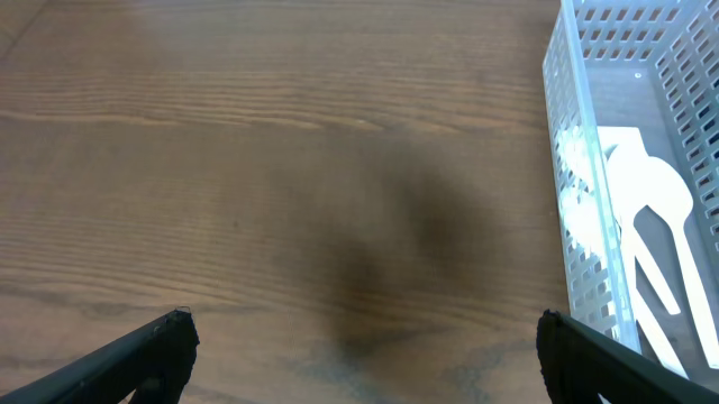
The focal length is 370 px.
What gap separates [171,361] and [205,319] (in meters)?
0.225

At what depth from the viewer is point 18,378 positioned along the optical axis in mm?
282

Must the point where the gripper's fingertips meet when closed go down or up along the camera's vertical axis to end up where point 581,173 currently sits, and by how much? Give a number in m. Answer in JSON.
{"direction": "up", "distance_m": 0.054}

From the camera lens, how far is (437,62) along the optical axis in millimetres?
396

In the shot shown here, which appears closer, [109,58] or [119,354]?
[119,354]

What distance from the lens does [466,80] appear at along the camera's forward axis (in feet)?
1.248

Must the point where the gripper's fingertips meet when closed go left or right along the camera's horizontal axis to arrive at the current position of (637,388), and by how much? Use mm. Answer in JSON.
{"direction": "right", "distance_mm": 49}

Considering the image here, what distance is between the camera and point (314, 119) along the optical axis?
0.376 metres

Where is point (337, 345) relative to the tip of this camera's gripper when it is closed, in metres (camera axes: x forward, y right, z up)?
(0.177, -0.017, -0.073)

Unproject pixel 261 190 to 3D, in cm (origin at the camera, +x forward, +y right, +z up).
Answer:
(34.2, -9.4, 1.2)

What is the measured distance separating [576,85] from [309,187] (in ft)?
0.747

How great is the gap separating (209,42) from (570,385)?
1.632 ft

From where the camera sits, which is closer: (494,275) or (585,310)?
(585,310)

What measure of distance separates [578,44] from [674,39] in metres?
0.135

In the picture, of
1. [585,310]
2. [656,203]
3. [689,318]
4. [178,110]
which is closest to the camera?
[585,310]

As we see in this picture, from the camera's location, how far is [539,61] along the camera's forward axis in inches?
15.08

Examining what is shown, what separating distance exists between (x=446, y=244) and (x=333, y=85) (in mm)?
211

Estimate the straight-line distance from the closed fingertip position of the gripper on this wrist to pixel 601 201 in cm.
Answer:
18.9

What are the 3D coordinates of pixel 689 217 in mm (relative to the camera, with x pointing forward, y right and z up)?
(289, 262, -11)

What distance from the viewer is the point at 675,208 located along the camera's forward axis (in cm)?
29.1

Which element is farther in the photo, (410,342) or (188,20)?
(188,20)

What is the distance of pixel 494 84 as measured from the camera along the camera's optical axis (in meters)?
0.375

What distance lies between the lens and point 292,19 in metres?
0.452

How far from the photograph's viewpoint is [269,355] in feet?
0.898

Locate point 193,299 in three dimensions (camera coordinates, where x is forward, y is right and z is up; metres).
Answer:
(0.299, -0.139, -0.079)

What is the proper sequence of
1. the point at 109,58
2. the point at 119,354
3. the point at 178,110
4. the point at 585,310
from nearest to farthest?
1. the point at 119,354
2. the point at 585,310
3. the point at 178,110
4. the point at 109,58

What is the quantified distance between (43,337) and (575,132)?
44.6 cm
